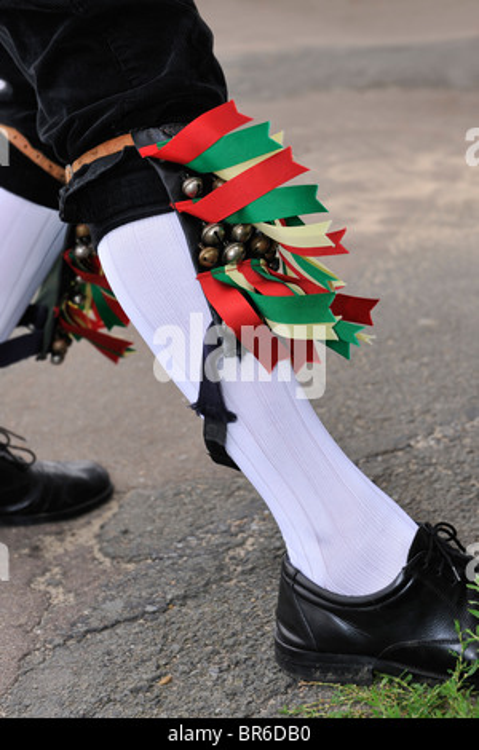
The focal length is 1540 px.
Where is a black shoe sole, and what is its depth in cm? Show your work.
Pixel: (342, 667)
Edge pixels: (277, 659), (446, 678)
Span in the image = √((446 - 277)² + (678 - 659)²) = 170 px
Actual span ≈ 14.7 cm
Depth = focal length × actual span / span in the image = 1540 × 14.7 / 170 = 133.2 cm
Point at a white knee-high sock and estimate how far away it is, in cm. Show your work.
Pixel: (265, 425)
Edge pixels: (115, 230), (387, 584)
Span in the image = √((387 - 115)² + (584 - 230)²) = 446 px
Actual span ≈ 37.3 cm
Depth = focal length × actual span / span in the image = 1540 × 37.3 / 446 = 128.8 cm
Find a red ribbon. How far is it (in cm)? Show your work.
Pixel: (245, 187)
Edge pixels: (179, 211), (294, 161)
Span in the image = √((294 - 179)² + (211 - 161)²) = 125 px
Actual span ≈ 10.0 cm
Depth = focal length × actual span / span in the image = 1540 × 10.0 / 125 = 123.2 cm
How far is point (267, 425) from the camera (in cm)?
127.5
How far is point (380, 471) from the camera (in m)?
1.698
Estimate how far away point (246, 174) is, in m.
1.237
